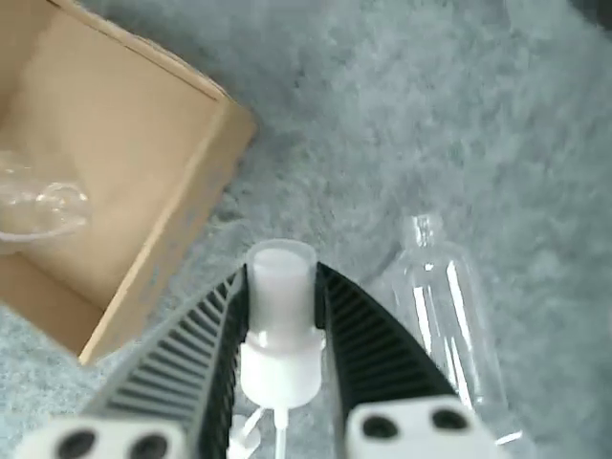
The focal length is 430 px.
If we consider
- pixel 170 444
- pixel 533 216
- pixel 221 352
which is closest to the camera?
pixel 170 444

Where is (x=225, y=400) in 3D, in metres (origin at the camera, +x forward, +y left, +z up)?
(0.095, 0.017, -0.037)

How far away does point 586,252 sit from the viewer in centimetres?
23.6

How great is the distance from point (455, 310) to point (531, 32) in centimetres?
15.6

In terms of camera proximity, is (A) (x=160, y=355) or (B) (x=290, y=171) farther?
(B) (x=290, y=171)

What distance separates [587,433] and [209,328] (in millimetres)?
244

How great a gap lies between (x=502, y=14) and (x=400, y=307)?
17.1cm

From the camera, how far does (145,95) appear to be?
281 mm

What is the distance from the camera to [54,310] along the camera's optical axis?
271mm

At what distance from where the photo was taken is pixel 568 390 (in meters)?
0.241

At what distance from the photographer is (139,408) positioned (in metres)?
0.080

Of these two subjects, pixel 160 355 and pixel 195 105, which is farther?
pixel 195 105

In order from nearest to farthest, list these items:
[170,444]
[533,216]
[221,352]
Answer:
1. [170,444]
2. [221,352]
3. [533,216]

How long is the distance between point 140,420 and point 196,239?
0.202m

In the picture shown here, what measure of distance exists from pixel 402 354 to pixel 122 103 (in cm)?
26.1

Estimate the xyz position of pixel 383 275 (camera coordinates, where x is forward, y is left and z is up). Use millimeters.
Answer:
(253, -47, -25)

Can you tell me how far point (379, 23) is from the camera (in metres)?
0.244

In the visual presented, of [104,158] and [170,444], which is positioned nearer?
[170,444]

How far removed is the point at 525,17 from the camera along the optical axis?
0.761 ft

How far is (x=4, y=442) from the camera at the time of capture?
1.059 ft

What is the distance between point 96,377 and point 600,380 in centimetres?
31.2

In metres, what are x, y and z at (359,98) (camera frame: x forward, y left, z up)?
(0.250, -0.032, 0.077)

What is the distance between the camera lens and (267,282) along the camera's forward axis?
0.406 ft
